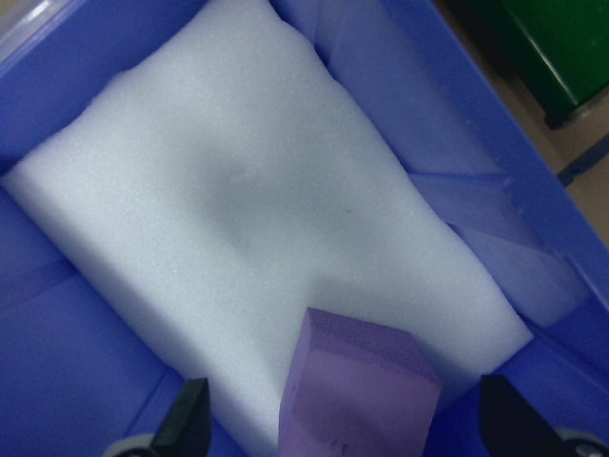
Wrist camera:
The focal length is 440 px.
In this picture, how far from the camera is the surface at 36,423? In metres, please. Roughly is fine.
Answer: 0.16 m
How much distance lies between the surface at 235,370 and the surface at 69,222, point to point? In metres, please. Roughly is fine.
Answer: 0.12 m
What's the depth of the surface at 231,95 in this frame? In metres, please. Roughly is fine.
Answer: 0.23 m
Estimate, in the real 3D scene, the distance from the surface at 231,95 to the surface at 36,423. In metres, please. Roughly is fine.
Answer: 0.17 m
Based on this photo, what's the distance between the surface at 442,322 and the surface at 285,49? In metres, please. Roughly is fine.
Answer: 0.17 m
If I'm looking through this camera, how far away is the surface at 4,291? In metres, please. Roughly is fine.
Answer: 0.19 m
Would you say the surface at 235,370 lies more than 0.6 m from where the camera is? Yes or no?
Answer: no
depth of the surface at 69,222
In metres, please. Roughly is fine.
Answer: 0.24 m
